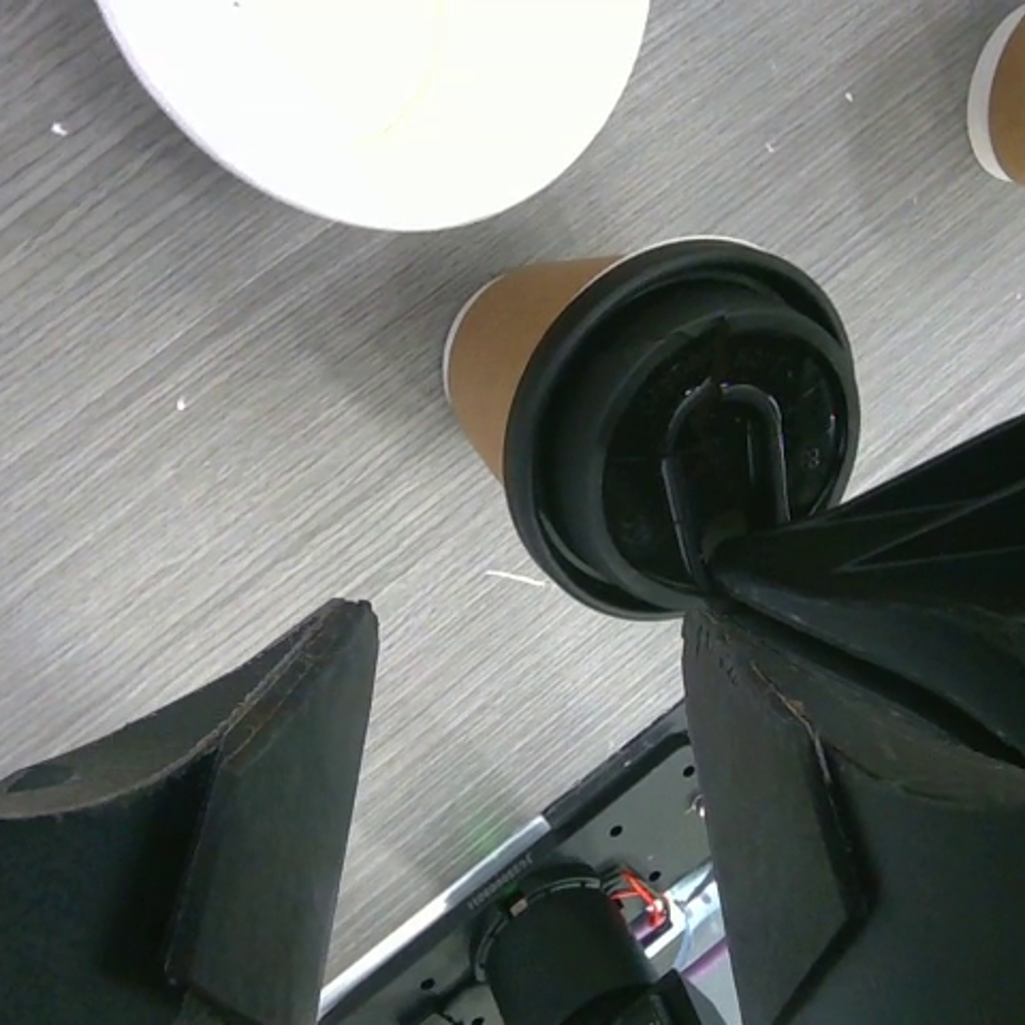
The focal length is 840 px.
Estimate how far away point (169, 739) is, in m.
0.084
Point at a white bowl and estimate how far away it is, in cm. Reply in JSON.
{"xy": [398, 116], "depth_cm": 21.2}
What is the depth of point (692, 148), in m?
0.268
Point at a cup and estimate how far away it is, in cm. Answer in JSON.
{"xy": [658, 404], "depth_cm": 16.9}
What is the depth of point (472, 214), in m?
0.145
